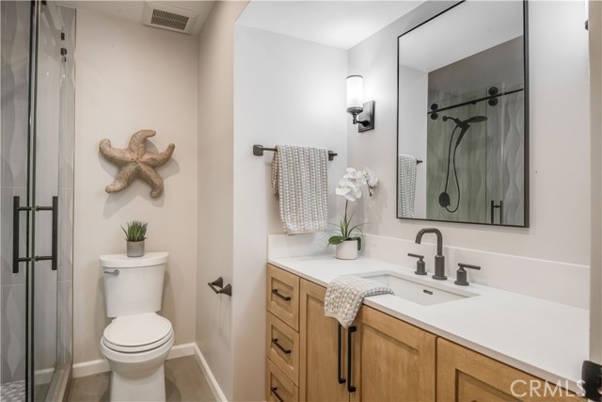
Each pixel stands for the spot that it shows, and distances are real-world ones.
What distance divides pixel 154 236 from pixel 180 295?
0.49 meters

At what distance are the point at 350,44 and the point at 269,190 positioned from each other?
109 centimetres

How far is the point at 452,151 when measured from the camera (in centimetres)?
162

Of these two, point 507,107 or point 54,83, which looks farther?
point 54,83

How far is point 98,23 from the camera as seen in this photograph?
94.0 inches

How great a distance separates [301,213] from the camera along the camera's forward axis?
6.43 ft

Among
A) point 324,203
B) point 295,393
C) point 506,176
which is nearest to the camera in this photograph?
point 506,176

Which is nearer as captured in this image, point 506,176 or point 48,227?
point 506,176

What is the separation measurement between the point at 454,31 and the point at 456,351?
1433mm

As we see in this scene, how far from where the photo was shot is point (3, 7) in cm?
141

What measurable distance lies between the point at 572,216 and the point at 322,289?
94 cm

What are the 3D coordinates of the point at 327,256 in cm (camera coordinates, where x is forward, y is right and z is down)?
(208, 16, 33)

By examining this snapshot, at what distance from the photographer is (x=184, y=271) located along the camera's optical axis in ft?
8.66

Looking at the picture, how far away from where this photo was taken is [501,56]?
1.42 meters

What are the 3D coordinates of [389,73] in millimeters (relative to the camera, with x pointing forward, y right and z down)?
(1970, 505, -721)

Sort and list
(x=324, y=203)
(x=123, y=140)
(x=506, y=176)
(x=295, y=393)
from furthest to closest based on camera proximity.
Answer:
1. (x=123, y=140)
2. (x=324, y=203)
3. (x=295, y=393)
4. (x=506, y=176)

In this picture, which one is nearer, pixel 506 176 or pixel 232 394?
pixel 506 176

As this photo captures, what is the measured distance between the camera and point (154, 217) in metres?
2.53

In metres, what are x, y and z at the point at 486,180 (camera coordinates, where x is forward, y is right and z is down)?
(1.46, 0.78, -0.09)

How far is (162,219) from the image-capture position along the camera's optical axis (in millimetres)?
2553

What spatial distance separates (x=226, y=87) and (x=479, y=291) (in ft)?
5.39

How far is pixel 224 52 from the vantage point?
2.04 m

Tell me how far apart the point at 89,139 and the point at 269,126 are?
4.30 ft
